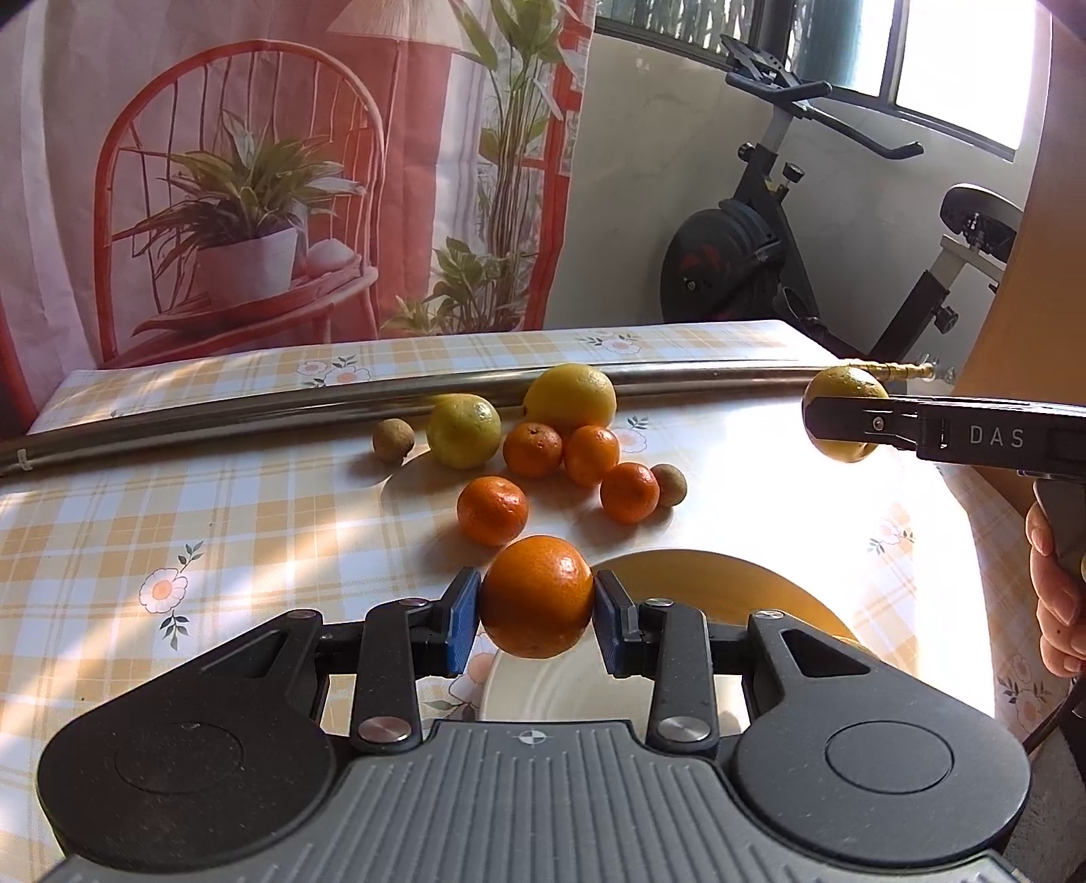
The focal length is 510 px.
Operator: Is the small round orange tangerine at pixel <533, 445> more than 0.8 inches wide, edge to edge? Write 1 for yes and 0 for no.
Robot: 1
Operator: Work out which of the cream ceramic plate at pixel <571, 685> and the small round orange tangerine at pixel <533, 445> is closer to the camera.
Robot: cream ceramic plate
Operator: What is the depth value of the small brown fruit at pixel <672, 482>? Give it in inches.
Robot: 12.1
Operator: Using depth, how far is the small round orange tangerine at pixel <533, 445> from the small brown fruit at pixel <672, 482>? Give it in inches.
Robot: 3.5
